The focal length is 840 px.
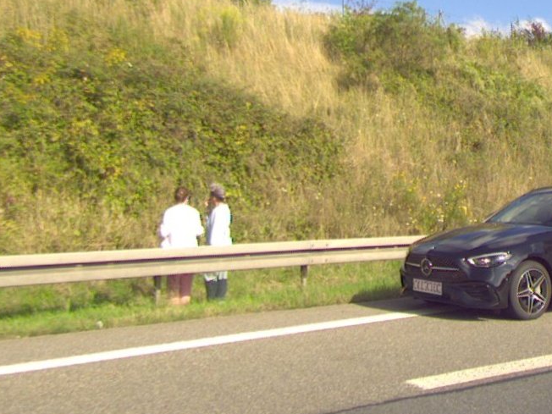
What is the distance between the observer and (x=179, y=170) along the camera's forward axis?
14892 mm

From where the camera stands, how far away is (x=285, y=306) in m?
10.4

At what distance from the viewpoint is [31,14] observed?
19524mm

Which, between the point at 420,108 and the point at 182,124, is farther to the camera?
the point at 420,108

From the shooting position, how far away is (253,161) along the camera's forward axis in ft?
51.3

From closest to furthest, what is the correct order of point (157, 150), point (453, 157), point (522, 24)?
1. point (157, 150)
2. point (453, 157)
3. point (522, 24)

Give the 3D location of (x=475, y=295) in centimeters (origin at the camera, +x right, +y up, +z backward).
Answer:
(215, -94, -897)

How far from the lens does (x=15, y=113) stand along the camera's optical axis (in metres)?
14.7

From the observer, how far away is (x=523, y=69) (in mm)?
27795

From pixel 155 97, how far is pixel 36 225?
326cm

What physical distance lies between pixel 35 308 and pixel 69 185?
4299mm

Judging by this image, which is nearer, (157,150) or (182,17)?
(157,150)

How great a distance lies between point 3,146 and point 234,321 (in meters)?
6.86

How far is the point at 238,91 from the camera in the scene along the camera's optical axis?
17.2 meters

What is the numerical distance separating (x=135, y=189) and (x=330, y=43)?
37.7ft

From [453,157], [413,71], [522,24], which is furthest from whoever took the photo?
[522,24]

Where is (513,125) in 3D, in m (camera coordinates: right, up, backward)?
(6.41, 2.13, -22.05)

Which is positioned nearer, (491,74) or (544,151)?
(544,151)

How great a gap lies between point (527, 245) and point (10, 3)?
1462cm

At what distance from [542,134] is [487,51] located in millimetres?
6235

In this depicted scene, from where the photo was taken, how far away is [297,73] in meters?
21.8

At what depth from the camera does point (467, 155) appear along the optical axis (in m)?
19.3

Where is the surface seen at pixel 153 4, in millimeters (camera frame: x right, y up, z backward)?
(-3068, 5065, -22843)
